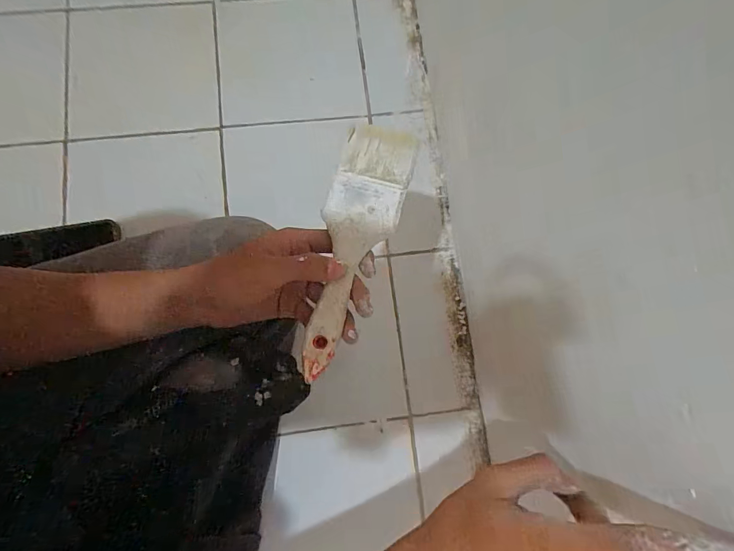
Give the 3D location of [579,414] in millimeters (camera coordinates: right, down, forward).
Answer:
(157, 103, 287)

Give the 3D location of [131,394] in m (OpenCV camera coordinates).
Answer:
(-0.206, 0.104, 0.340)

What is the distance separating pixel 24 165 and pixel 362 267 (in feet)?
1.666

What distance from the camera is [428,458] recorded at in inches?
18.11

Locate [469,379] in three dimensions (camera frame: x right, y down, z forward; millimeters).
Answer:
(127, 129, 482)

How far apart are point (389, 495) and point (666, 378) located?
333 mm

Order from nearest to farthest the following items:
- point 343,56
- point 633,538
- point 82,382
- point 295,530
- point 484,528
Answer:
point 633,538 < point 484,528 < point 82,382 < point 295,530 < point 343,56

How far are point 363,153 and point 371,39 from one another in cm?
38.4

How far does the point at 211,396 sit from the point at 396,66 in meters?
0.510

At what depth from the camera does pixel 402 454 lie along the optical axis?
0.463 metres

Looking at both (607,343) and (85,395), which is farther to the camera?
(85,395)

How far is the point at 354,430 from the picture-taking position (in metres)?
0.465

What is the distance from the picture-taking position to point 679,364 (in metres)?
0.233

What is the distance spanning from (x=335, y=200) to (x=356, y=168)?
0.034 metres

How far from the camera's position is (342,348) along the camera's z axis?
1.586 ft

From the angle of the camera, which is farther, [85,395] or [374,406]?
[374,406]

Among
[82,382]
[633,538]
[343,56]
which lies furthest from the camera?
[343,56]

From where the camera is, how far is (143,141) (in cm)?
51.5

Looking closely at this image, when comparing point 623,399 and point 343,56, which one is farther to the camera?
point 343,56

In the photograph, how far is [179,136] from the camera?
0.515 metres

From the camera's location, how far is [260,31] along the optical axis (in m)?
0.693

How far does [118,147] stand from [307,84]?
39.2 centimetres

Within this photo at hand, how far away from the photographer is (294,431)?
1.515 feet
